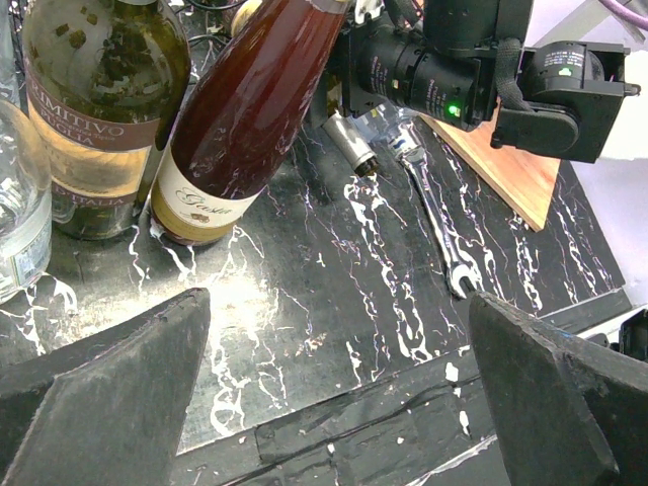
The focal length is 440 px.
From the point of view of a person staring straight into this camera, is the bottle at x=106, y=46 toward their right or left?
right
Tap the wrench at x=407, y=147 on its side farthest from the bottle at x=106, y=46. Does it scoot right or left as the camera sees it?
left
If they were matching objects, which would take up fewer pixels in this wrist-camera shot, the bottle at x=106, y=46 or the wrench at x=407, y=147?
the wrench
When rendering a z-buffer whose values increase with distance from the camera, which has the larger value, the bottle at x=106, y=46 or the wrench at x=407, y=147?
the wrench
